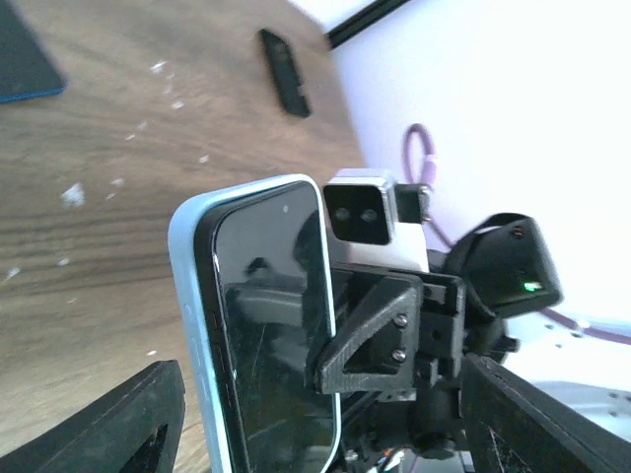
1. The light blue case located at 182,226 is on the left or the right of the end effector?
Confirmed: left.
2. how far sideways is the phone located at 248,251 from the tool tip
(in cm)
Approximately 2.5 centimeters to the left.
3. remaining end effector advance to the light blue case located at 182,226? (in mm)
Close to 36 millimeters.
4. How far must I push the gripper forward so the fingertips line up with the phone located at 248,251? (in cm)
Looks like 4.6 centimeters.
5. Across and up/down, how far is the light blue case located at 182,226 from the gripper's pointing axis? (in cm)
It's 4.2 centimeters to the left and 2.6 centimeters up in the gripper's frame.
